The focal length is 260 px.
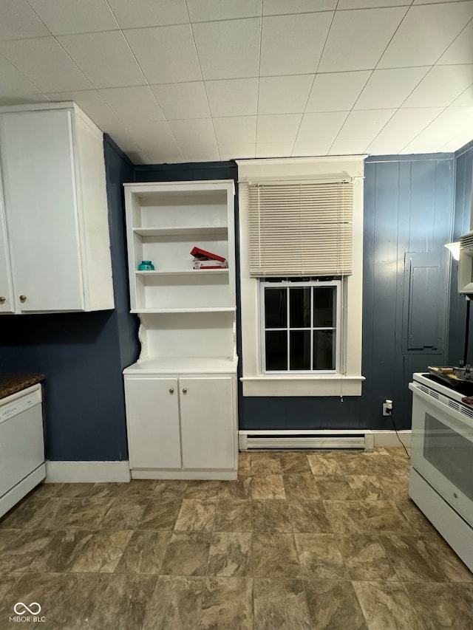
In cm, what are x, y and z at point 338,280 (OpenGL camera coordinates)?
(91, 31, -229)

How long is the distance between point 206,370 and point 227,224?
3.78ft

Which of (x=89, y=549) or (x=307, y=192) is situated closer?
(x=89, y=549)

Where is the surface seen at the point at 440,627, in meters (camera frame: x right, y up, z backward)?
(0.87, -1.33, -1.10)

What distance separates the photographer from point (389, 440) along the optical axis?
7.72 ft

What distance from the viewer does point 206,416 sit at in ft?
6.41

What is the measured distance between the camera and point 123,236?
2082mm

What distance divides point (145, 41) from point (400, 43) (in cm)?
114

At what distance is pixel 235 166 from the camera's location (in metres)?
2.22

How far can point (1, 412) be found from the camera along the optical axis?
1635 millimetres

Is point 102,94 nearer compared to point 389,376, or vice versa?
point 102,94

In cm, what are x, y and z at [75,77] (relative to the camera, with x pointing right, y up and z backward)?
(-83, 122, -133)

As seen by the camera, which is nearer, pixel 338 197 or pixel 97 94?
pixel 97 94

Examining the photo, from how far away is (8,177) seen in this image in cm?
156

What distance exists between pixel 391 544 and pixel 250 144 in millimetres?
2743

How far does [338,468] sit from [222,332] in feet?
4.82

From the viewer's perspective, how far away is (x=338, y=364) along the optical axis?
236 cm

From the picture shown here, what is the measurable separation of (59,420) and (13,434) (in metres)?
0.31

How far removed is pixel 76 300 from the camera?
1.62 meters

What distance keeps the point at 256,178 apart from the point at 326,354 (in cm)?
167

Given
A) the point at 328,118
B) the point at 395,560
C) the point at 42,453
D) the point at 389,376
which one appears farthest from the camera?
the point at 389,376

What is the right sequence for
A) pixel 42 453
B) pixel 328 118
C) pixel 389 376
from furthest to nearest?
1. pixel 389 376
2. pixel 42 453
3. pixel 328 118

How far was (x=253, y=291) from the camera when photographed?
230 centimetres
